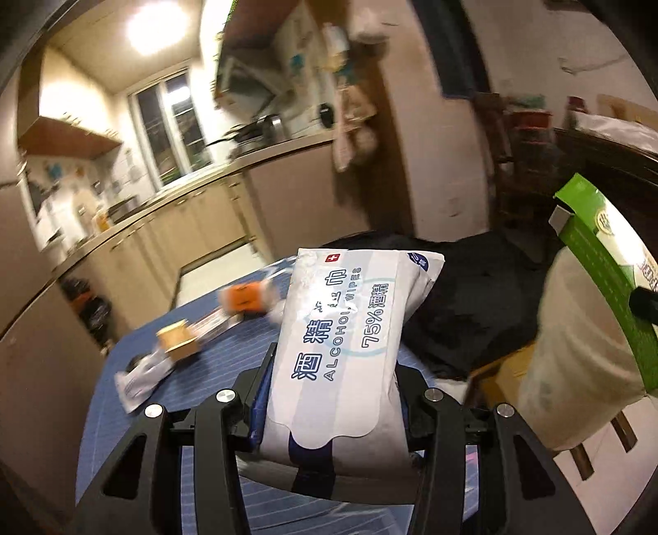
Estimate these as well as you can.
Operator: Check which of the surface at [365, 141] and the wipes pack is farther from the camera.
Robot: the surface at [365, 141]
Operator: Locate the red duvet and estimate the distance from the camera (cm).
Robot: red duvet not visible
